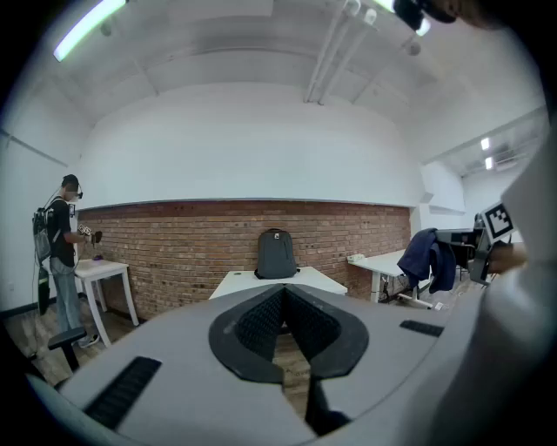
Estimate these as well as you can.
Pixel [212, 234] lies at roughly 1.15 metres from the camera.
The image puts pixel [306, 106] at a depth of 1.27 metres.
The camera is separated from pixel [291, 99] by 1.25 metres.
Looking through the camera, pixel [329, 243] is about 1.31 metres away.
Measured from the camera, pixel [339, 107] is 1.36 metres away.
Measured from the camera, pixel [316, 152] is 1.22 metres away.
